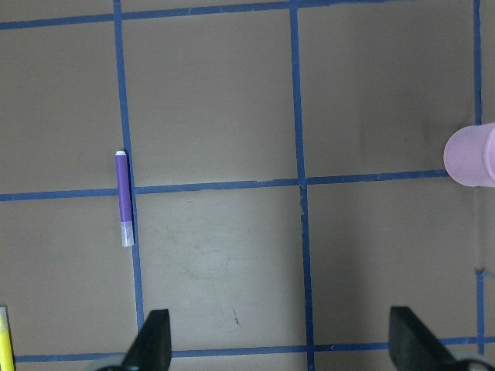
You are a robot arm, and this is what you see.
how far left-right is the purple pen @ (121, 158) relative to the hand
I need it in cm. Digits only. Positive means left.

19.1

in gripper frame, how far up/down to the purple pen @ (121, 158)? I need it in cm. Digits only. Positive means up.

5.9

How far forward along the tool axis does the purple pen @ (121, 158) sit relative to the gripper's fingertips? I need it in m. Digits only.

0.339

